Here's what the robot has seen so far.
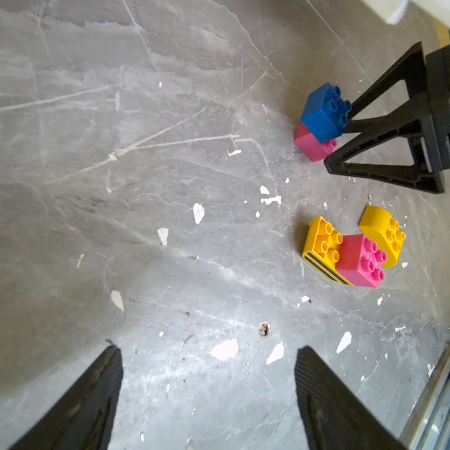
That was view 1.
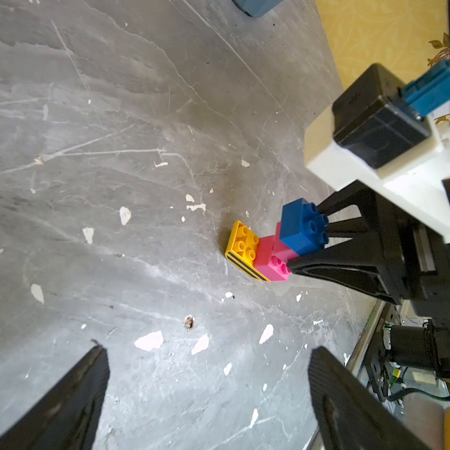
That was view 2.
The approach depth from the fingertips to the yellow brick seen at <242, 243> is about 13.9 cm.
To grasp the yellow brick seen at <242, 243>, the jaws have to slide right.
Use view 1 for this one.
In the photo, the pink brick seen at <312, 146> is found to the right of the gripper.
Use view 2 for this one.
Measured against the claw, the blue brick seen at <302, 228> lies right.
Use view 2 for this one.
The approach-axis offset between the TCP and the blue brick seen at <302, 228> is 9.9 cm.
